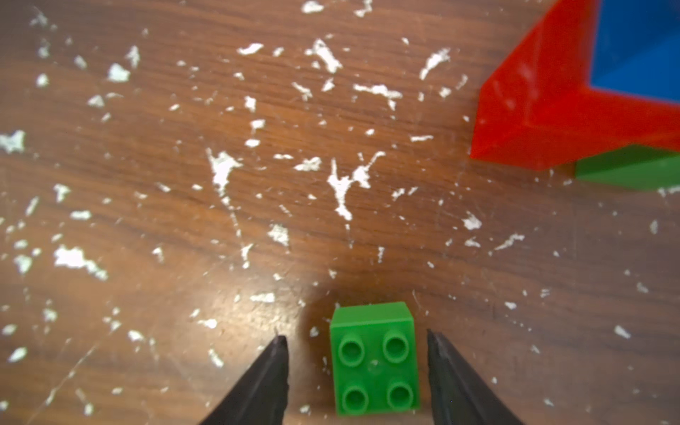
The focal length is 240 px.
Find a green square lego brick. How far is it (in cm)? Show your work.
Pixel: (374, 357)
Opposite edges: (332, 362), (416, 355)
Size in the image = √((416 − 332)² + (362 − 355)²) = 84 px
Real size ≈ 3.1 cm
Depth = focal length × real size ÷ size in the image = 240 × 3.1 ÷ 84 = 8.9 cm
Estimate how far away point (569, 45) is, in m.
0.061
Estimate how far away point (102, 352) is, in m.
0.113
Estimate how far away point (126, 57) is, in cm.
11.6
